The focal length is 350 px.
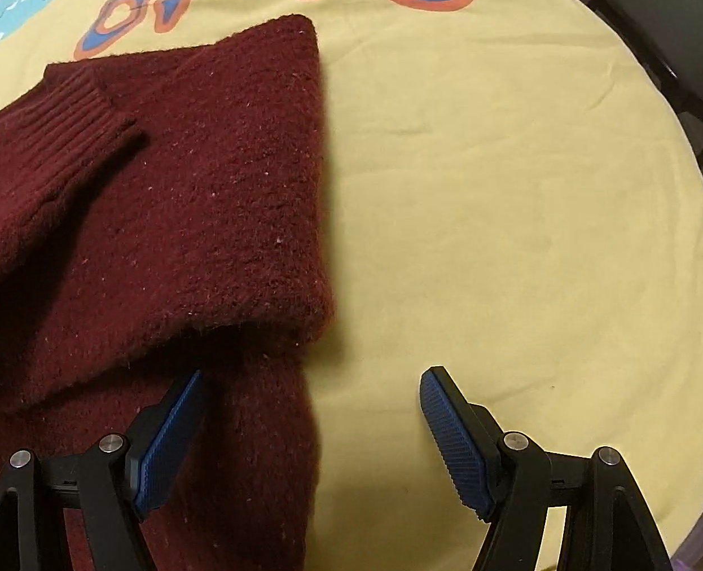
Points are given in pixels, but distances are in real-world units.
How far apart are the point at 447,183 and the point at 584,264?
0.082 meters

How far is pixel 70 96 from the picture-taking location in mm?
136

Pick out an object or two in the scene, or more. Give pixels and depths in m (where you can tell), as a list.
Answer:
- ribbed cuff (70,118): 0.131 m
- yellow cloth (493,175): 0.155 m
- chair (685,5)

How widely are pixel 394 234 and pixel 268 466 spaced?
0.105 metres

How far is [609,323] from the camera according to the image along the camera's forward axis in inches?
5.51

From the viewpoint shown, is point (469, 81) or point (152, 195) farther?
point (469, 81)

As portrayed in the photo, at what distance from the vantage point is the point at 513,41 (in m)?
0.186

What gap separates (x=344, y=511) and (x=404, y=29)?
263mm

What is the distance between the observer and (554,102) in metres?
0.173

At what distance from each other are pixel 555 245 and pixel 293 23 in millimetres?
170

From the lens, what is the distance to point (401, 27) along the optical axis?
0.178 meters

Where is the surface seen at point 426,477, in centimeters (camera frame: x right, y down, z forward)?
(3.1, 7.6, 12.2)

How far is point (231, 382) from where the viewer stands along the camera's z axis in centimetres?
12.0

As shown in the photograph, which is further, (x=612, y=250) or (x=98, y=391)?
(x=612, y=250)

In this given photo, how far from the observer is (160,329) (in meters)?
0.101

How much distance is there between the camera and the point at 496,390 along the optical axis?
5.15 inches

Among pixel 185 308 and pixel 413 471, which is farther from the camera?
pixel 413 471

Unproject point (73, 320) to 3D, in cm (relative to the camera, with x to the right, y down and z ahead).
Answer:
(-11.6, 1.6, 11.2)
